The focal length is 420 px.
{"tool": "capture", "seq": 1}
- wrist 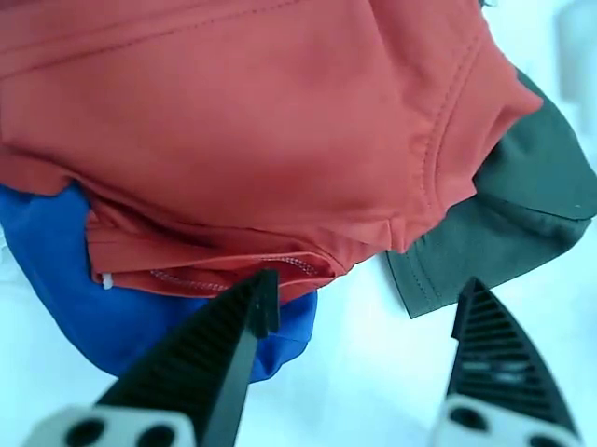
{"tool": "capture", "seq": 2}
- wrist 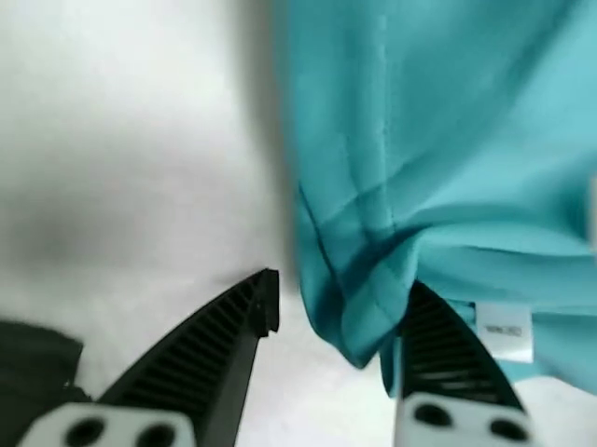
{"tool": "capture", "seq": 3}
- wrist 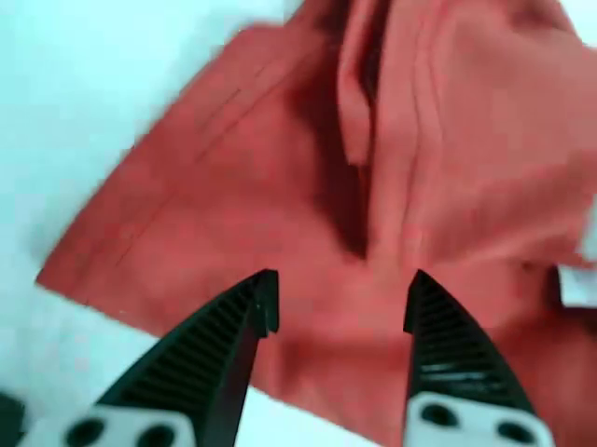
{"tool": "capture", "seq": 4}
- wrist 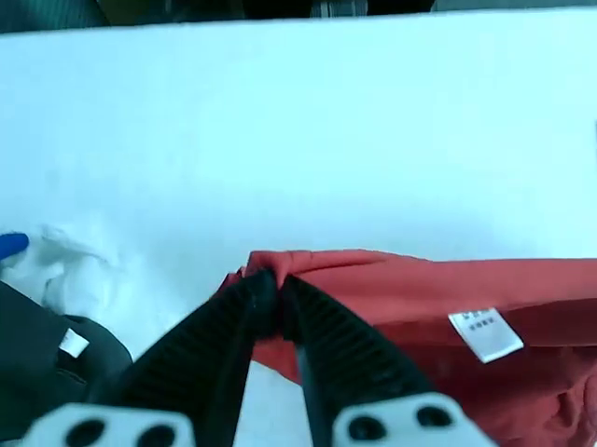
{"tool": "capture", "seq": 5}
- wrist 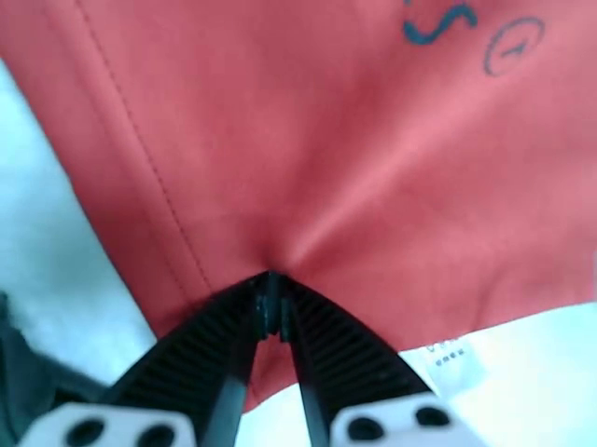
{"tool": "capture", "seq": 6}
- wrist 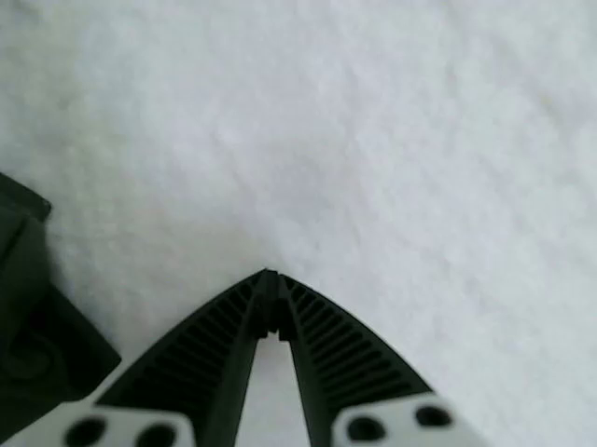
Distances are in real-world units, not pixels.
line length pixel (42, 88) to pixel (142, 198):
5 centimeters
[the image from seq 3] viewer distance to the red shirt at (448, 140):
15 centimeters
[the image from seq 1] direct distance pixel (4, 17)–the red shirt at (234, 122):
7 centimeters
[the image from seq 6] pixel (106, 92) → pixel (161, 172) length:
3 centimeters
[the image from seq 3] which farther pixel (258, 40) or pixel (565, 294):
Pixel (565, 294)
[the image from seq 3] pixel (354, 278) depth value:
16 centimeters
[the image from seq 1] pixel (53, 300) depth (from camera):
16 centimeters
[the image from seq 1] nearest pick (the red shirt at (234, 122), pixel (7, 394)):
The red shirt at (234, 122)
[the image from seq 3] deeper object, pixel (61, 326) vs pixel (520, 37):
Pixel (61, 326)
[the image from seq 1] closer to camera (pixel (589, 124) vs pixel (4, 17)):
Pixel (4, 17)
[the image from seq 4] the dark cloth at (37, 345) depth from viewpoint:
26 centimeters
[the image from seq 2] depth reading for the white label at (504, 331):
14 centimeters
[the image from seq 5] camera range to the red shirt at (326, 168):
12 centimeters
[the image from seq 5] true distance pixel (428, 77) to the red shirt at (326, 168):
3 centimeters
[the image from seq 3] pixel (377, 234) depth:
15 centimeters
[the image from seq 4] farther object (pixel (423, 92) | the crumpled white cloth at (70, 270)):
Pixel (423, 92)
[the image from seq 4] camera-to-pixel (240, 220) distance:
37 centimeters
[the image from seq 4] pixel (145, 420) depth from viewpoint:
7 centimeters
